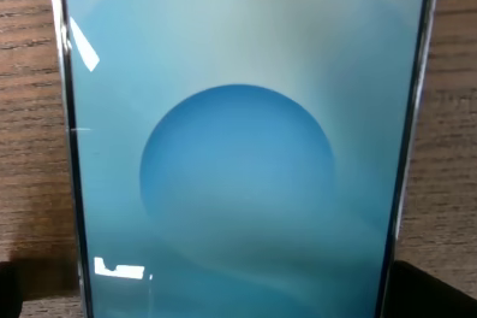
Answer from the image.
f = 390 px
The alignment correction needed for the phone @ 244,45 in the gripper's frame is 0.8 cm right and 5.6 cm up.
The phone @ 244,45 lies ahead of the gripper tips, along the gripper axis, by 0.6 cm.
